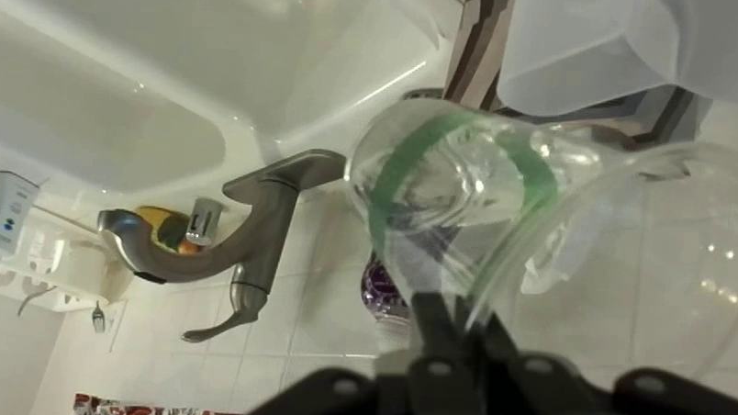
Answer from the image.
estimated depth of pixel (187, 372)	1.133 m.
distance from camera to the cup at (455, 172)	0.173 m.
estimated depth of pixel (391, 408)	0.121 m.
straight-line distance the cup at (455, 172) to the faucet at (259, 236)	0.736 m.
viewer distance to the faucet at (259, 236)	0.889 m.
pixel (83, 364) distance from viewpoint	1.573 m.
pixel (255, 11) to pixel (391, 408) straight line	0.813 m.
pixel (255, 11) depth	0.867 m.
